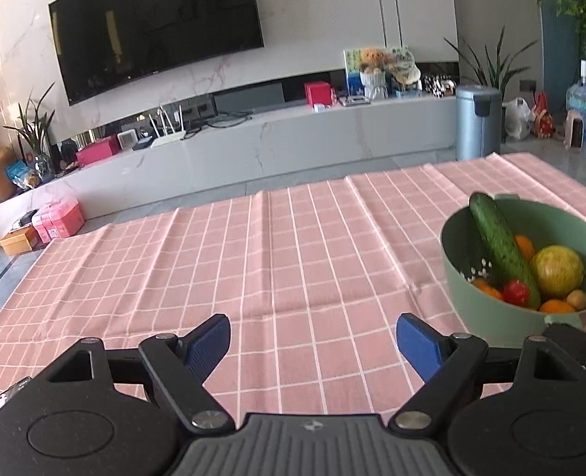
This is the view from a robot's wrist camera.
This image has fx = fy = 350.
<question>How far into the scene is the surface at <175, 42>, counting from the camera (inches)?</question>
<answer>About 61.4 in</answer>
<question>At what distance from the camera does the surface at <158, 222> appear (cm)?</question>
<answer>About 64.6 cm</answer>
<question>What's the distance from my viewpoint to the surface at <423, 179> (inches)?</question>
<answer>About 24.0 in</answer>
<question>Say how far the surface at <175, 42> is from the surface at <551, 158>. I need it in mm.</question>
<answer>About 2188 mm</answer>
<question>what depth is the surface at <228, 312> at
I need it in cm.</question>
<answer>About 39.7 cm</answer>
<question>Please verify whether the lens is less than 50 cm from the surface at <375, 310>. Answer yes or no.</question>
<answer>Yes</answer>
